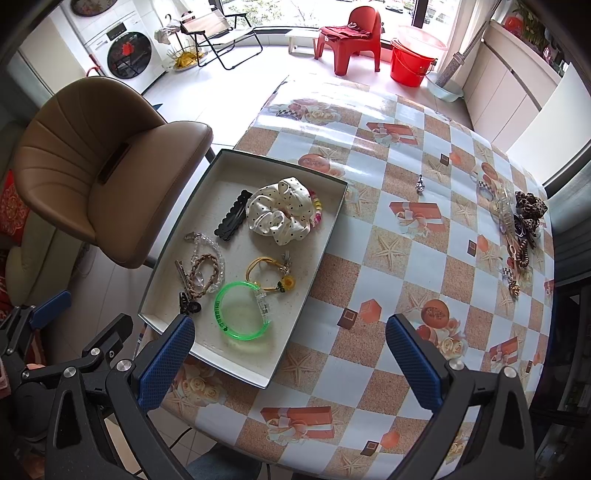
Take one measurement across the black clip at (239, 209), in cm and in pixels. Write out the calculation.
True span ≈ 8.0 cm
Edge pixels: (220, 238), (251, 193)
Span in the image = sqrt((251 - 220)^2 + (238 - 193)^2) = 55 px
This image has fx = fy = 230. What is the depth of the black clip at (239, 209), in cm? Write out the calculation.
Distance from the camera = focal length * true span / span in the image = 230 * 8.0 / 55 = 33.5 cm
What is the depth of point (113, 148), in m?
0.583
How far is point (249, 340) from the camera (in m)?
0.282
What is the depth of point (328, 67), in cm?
127.5
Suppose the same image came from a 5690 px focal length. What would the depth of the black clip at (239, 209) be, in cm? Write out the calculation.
Distance from the camera = focal length * true span / span in the image = 5690 * 8.0 / 55 = 827.6 cm
